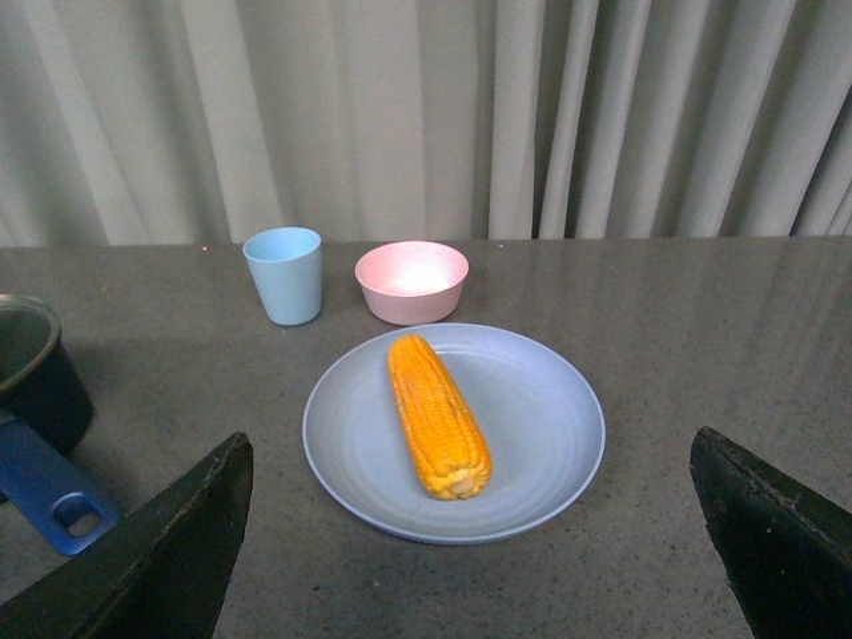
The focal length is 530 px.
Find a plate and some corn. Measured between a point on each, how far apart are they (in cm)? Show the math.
Plate: at (534, 405), depth ≈ 44.0 cm
Corn: at (447, 446), depth ≈ 35.0 cm
Offset across the image ≈ 7.7 cm
Depth offset = 44.0 − 35.0 = 9.0 cm
Total distance = √(offset across the image² + depth offset²) = √(7.7² + 9.0²) = 11.8 cm
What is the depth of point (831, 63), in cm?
58.8
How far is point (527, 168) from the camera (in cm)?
67.5
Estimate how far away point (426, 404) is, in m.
0.383
